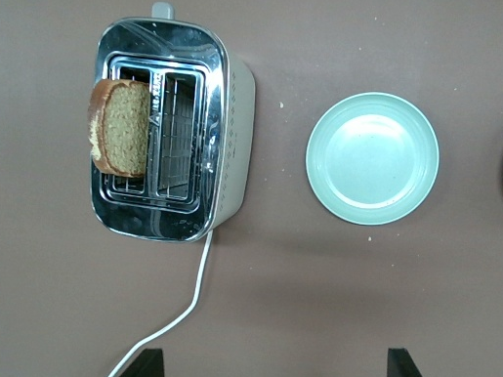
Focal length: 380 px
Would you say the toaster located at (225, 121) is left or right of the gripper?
left

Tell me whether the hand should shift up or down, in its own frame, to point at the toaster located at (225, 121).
up

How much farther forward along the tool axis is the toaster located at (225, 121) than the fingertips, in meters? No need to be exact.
0.27

